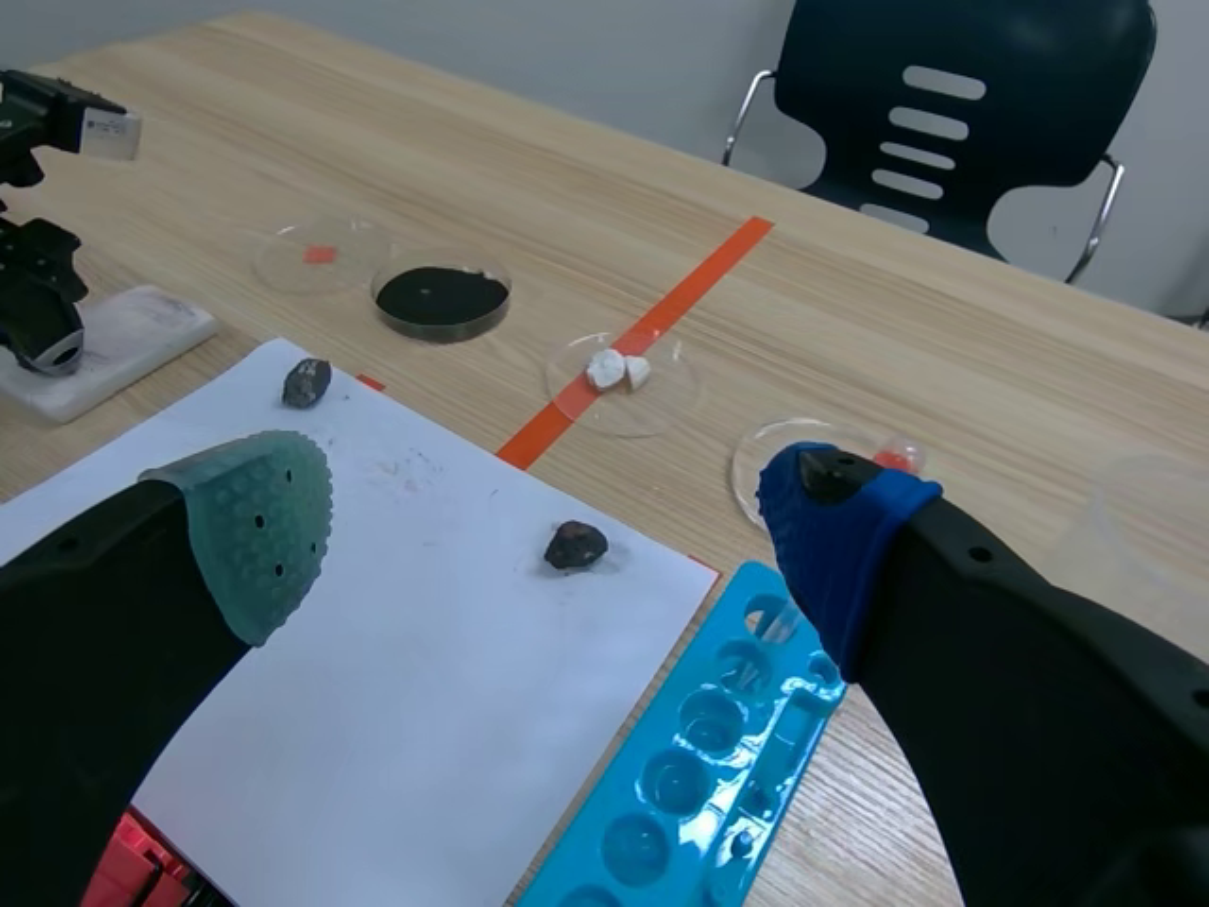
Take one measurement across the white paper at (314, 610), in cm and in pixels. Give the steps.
True span: about 21.0 cm
Opposite edges: (168, 836), (434, 425)
Span in pixels = sqrt((434 - 168)^2 + (836 - 425)^2) = 490 px
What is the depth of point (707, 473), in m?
0.39
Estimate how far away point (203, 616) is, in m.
0.10
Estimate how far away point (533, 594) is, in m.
0.33
